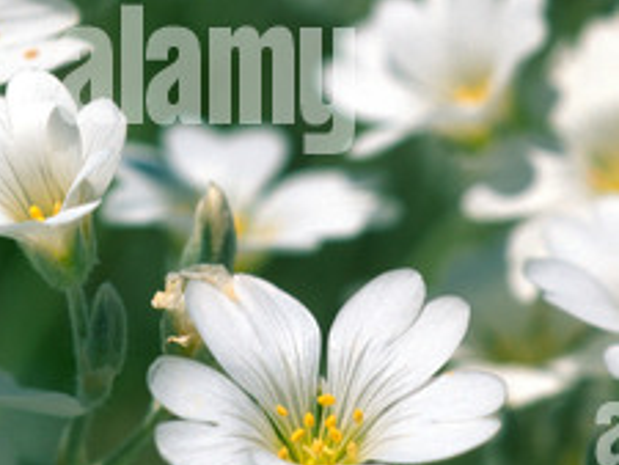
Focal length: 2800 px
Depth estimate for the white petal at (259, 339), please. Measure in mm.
About 148 millimetres.
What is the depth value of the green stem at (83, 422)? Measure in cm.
About 15.8 centimetres.
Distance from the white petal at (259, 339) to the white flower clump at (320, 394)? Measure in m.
About 0.006 metres.
